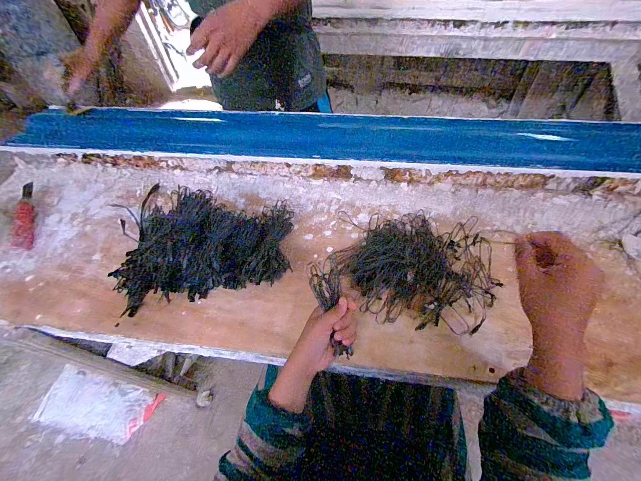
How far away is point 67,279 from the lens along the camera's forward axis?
0.505 metres

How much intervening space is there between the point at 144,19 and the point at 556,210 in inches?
112.95

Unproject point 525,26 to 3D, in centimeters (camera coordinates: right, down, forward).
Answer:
(85.3, -89.0, 115.8)

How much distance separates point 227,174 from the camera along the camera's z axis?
664 millimetres

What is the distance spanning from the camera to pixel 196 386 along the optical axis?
1.093 m

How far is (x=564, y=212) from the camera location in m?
0.572

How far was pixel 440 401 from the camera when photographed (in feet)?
1.268

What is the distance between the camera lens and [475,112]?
2.247 meters

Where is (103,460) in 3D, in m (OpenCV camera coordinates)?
(-0.797, 0.808, 1.020)

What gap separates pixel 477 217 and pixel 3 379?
193.0cm

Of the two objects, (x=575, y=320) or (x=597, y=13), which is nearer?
(x=575, y=320)

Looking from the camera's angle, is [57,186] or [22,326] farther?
[57,186]

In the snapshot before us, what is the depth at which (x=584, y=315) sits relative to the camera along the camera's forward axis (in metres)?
0.282

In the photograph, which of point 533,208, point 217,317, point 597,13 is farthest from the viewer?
point 597,13

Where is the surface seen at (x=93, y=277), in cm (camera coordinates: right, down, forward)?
(-41.5, 6.7, 50.7)

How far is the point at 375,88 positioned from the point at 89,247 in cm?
235.5

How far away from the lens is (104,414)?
3.542ft

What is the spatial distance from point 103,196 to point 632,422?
5.995 feet

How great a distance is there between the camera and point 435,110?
7.573 ft

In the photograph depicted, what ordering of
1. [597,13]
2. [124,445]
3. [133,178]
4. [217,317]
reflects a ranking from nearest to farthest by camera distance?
[217,317], [133,178], [124,445], [597,13]

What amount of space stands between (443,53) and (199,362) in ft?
5.507

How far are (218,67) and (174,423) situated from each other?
1.194 metres

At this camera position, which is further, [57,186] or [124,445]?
[124,445]
